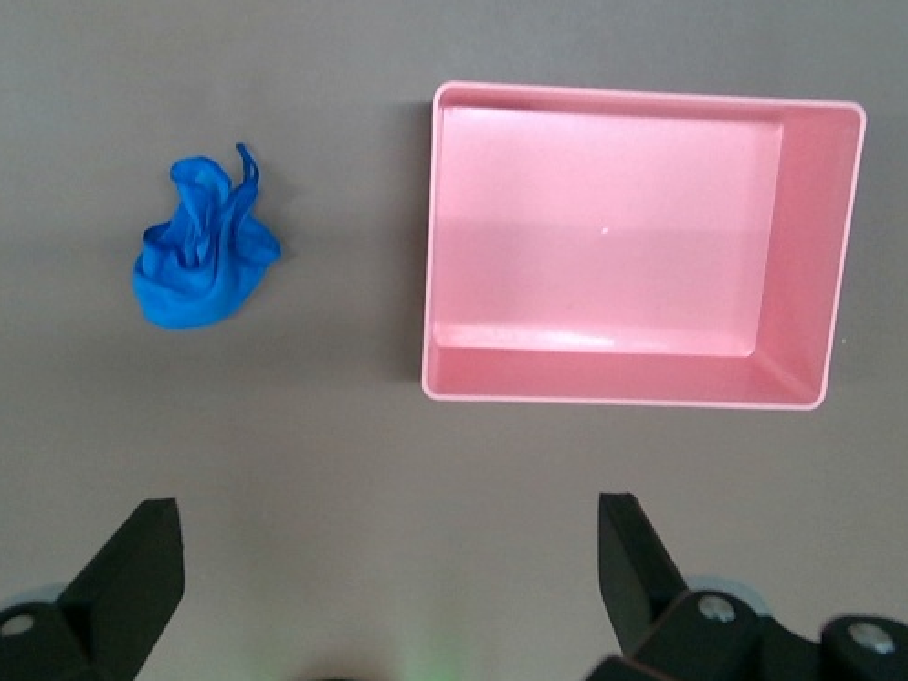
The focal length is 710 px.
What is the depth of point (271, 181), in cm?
60.9
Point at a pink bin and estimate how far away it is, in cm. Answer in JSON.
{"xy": [638, 247], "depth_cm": 62.5}
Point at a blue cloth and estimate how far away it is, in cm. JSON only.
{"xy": [203, 258], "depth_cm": 57.8}
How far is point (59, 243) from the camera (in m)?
0.614
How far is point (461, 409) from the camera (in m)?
0.650
